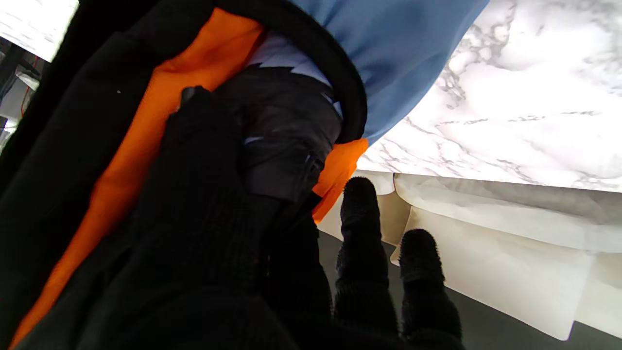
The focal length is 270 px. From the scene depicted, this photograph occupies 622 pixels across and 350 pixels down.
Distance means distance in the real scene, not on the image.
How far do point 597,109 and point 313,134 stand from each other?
22.2 centimetres

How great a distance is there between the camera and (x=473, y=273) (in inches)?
19.96

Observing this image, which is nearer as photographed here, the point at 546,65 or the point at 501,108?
the point at 546,65

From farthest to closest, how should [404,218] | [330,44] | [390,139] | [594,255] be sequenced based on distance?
[404,218] > [594,255] > [390,139] > [330,44]

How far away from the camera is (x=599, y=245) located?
15.88 inches

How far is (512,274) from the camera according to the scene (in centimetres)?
46.9

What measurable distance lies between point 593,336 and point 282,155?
0.575 m

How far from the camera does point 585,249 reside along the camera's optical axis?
415mm

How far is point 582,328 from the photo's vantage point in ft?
1.292

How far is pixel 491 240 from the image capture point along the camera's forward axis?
51.0 cm

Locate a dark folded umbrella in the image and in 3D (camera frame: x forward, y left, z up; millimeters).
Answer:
(286, 131), at (97, 7, 20)

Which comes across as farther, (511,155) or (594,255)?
(594,255)

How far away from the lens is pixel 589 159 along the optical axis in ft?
0.771

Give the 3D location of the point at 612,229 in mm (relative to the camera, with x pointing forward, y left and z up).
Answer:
(395, -469, -66)

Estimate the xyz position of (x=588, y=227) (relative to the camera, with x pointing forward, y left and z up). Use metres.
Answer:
(0.415, -0.452, -0.066)

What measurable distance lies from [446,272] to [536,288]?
14.0 centimetres

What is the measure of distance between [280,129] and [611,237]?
0.571m

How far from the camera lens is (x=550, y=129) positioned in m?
0.219
